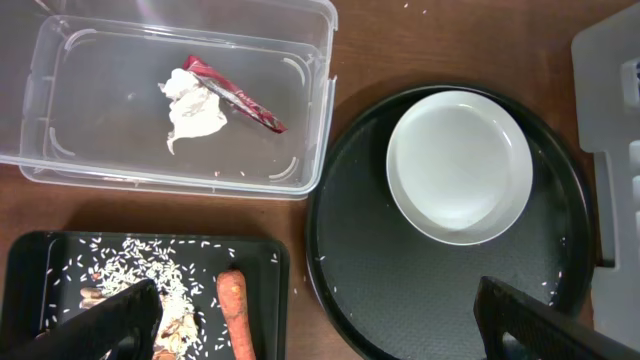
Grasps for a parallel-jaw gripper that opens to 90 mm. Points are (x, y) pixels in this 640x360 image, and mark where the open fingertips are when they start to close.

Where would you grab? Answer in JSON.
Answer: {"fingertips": [[233, 68], [245, 138]]}

